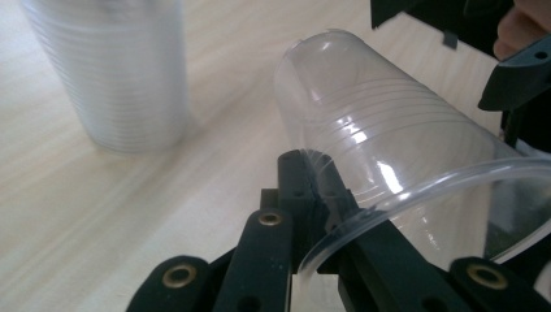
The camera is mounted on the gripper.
Input: The spot at (115, 144) — depth (inches)?
Output: around 7.2 inches
Input: What distance separates the spot at (35, 63) from the spot at (115, 144) (inches)?
Output: around 4.4 inches
Input: what depth is the spot at (189, 105) at
(Unit: inches)
Output: around 8.9 inches
Input: Who's farther from the camera here, the spot at (454, 100) or the spot at (44, 150)?
Output: the spot at (454, 100)
Input: Which object has the greater depth, the spot at (47, 224) or the spot at (426, 83)?
Output: the spot at (426, 83)
Input: Now find how far the spot at (454, 100) is from the spot at (189, 105). (Unit: inches)
Output: around 11.3 inches
Input: Along the viewing direction, how far away is the spot at (35, 63) (inches)?
Output: around 8.6 inches
Input: So how far is the spot at (426, 83) from the spot at (44, 150) (inches)?
Output: around 14.3 inches
